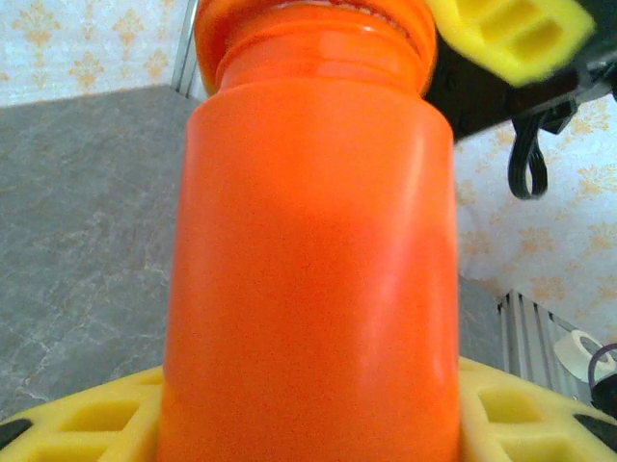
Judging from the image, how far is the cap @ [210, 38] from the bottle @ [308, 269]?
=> 4.9 cm
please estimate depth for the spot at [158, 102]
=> 64.9 cm
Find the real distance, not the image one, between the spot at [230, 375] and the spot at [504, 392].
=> 4.9 cm
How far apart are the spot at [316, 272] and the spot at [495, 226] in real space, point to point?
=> 66.4 cm
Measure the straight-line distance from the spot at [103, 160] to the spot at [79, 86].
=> 17.0 cm
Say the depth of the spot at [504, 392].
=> 6.7 cm
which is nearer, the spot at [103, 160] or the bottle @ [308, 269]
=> The bottle @ [308, 269]
